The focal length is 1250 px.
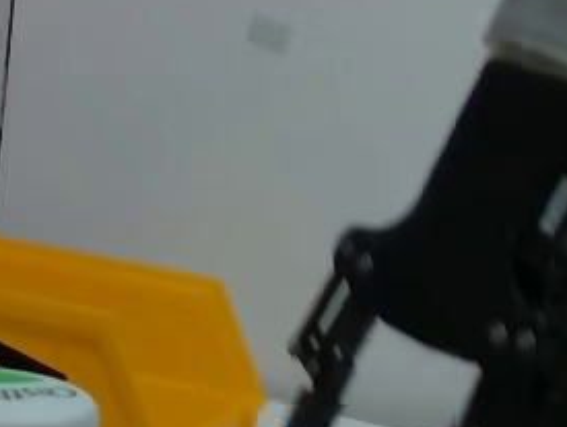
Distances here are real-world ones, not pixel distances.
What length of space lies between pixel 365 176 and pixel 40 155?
0.805 feet

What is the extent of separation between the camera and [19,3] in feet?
3.054

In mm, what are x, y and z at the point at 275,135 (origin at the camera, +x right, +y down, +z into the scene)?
(-6, -56, 908)

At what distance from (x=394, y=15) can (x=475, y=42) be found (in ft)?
0.188

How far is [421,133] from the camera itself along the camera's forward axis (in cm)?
88.9

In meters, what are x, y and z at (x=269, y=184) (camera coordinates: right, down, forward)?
(-0.010, -0.021, 0.913)

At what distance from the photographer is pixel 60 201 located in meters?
0.943

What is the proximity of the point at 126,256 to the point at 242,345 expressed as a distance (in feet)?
0.971

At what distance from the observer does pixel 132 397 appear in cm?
53.8

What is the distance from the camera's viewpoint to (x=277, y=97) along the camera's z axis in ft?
2.969

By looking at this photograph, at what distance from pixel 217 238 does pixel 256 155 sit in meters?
0.067

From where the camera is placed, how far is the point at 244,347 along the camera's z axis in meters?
0.664

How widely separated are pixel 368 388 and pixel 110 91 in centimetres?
28.8

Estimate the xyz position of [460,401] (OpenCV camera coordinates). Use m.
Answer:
(0.126, 0.134, 0.903)

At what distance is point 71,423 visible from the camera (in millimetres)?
179

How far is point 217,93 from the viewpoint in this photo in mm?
912

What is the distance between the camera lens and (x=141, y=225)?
934mm
